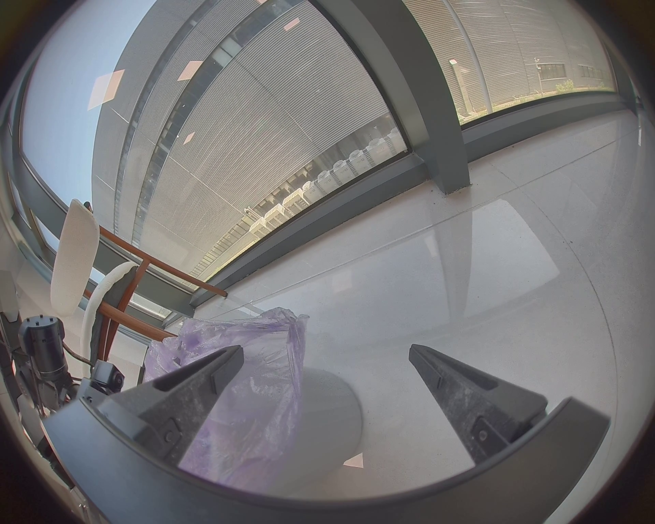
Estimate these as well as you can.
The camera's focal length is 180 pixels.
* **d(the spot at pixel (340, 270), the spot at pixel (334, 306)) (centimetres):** 8.4
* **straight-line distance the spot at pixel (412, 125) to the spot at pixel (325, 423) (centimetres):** 56.6
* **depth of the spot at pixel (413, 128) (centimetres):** 27.0
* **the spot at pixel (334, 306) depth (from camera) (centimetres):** 36.2
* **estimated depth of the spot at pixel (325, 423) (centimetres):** 24.1
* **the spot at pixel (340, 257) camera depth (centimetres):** 42.4
